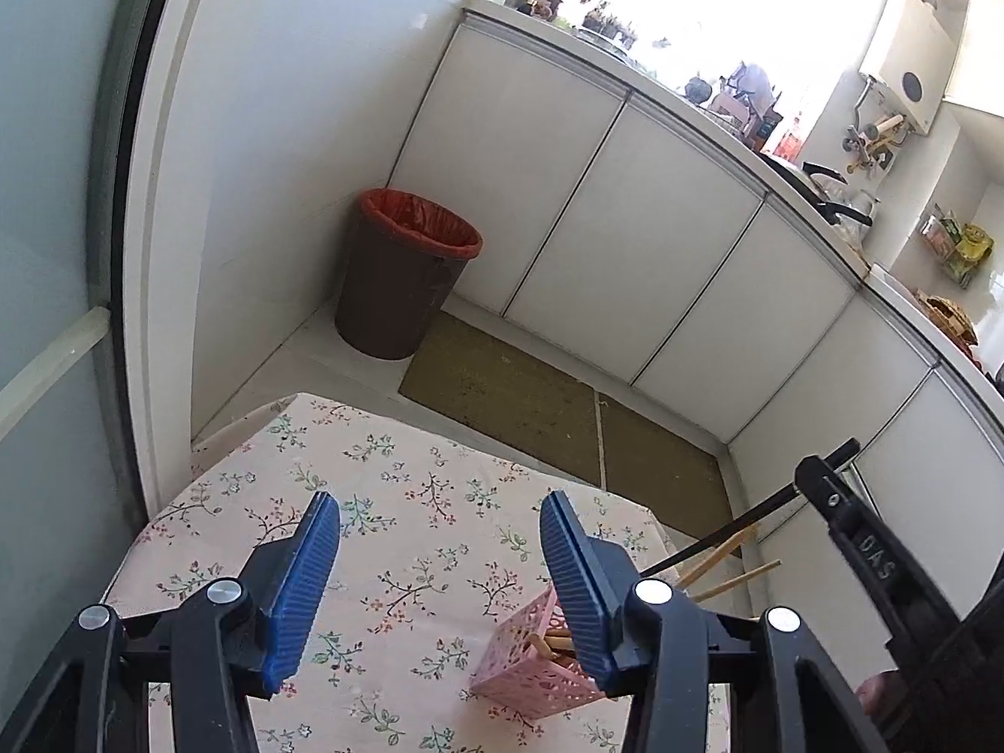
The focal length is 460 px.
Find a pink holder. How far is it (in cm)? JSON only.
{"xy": [512, 676], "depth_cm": 27.8}
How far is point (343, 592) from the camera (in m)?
0.34
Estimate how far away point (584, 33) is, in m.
1.08
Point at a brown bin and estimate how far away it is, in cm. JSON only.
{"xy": [408, 256], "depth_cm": 82.3}
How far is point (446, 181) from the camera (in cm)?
100.1
